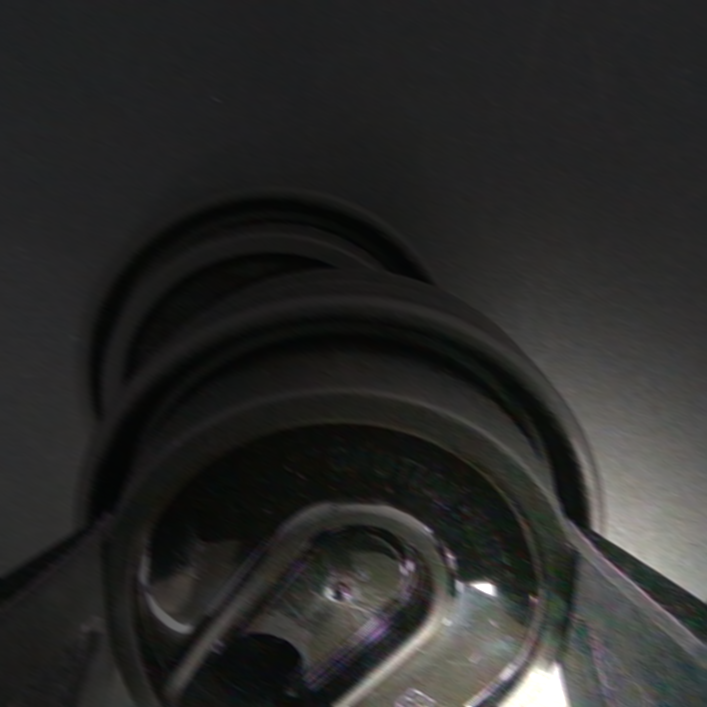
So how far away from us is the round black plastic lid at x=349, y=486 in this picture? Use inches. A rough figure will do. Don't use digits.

three inches

